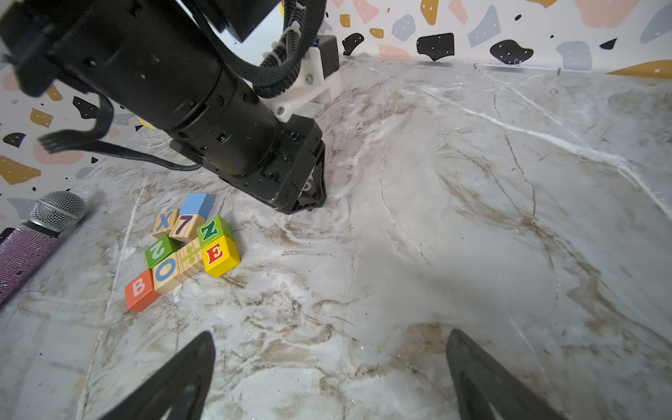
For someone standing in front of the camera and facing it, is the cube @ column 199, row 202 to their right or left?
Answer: right
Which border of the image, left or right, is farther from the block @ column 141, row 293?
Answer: right
